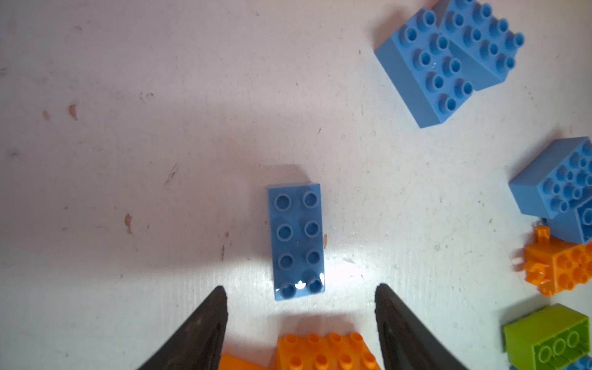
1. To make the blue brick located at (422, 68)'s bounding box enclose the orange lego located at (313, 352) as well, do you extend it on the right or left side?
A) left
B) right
A
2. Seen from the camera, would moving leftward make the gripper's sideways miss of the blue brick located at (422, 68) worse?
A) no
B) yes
B
